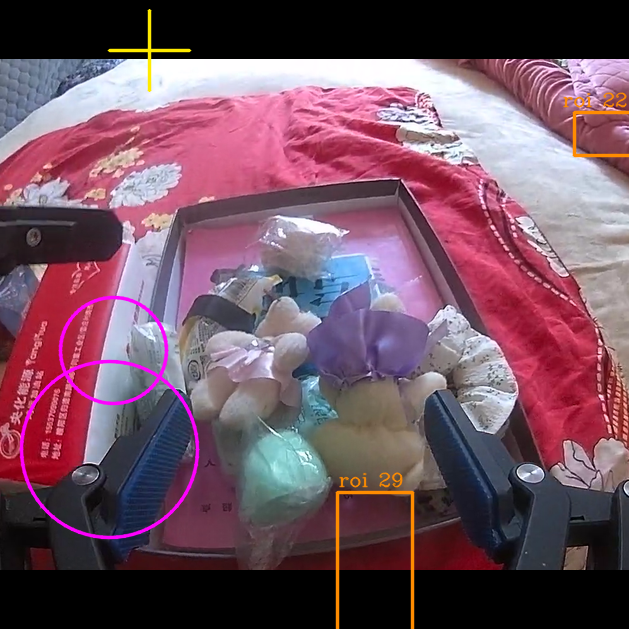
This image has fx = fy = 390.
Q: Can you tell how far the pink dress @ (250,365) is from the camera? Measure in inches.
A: 7.9
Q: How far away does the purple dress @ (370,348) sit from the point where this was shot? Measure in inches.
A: 7.3
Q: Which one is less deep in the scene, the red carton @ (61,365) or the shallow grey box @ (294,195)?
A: red carton
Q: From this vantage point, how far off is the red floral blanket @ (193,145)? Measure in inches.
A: 20.8
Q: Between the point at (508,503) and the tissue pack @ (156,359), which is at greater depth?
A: tissue pack @ (156,359)
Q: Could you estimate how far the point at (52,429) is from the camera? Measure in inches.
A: 6.2
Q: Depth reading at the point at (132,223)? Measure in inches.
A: 15.6
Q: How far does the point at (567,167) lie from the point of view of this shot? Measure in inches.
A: 17.5
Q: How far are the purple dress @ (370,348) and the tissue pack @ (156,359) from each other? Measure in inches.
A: 4.3
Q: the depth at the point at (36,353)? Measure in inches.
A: 7.2
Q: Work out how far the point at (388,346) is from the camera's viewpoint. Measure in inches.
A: 7.3
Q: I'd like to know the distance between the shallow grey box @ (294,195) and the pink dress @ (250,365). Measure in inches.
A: 8.7
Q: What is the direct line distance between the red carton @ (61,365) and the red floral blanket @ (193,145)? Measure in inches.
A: 17.7
